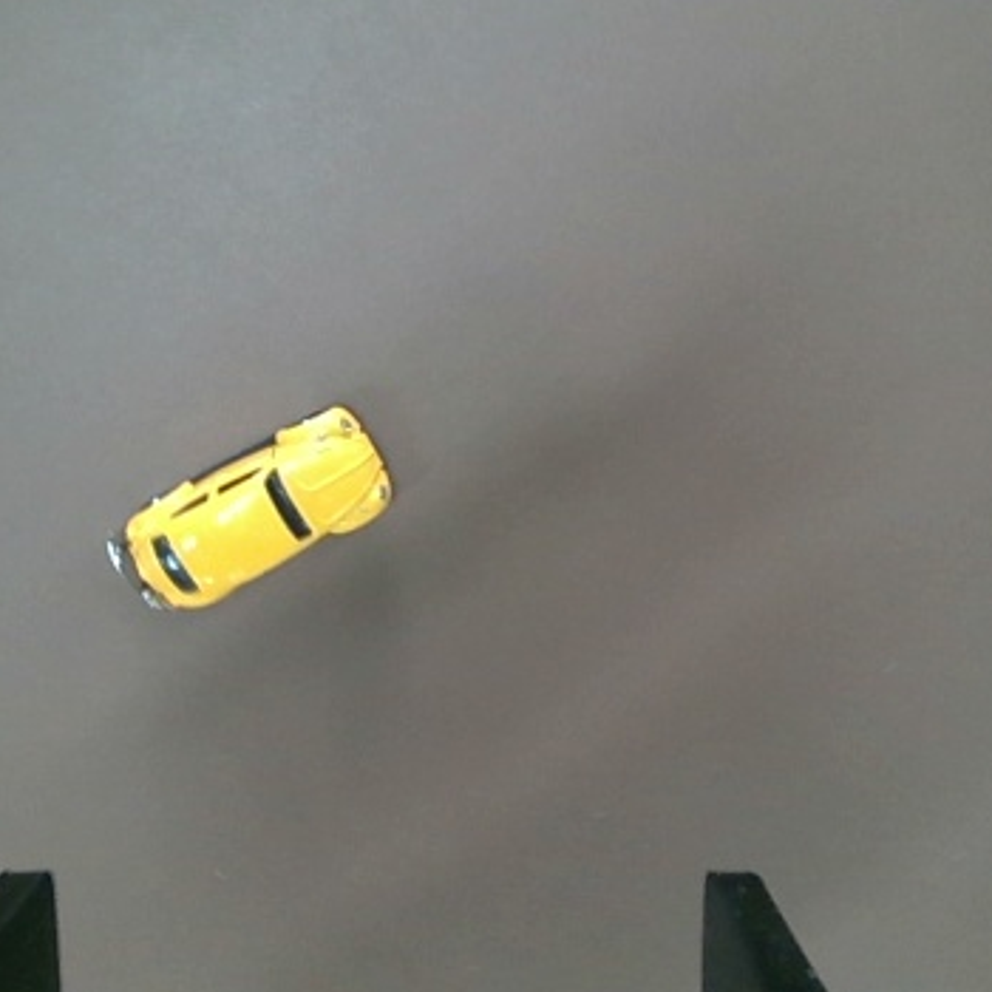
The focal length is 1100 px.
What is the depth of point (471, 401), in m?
0.449
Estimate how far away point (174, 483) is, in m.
0.446
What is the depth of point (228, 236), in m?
0.425
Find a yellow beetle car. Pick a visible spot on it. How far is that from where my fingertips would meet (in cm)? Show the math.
Where the fingertips would meet: pixel (384, 895), depth ≈ 16.4 cm
Yellow beetle car: pixel (310, 483), depth ≈ 42.9 cm
Forward = object depth − fingertip depth = 42.9 − 16.4 = 26.5 cm
Right of the fingertips ≈ -4.6 cm
Down from the fingertips ≈ -6.1 cm
Straight-line distance = √(forward² + right² + down²) = √(26.5² + (-4.6)² + (-6.1)²) = 27.6 cm
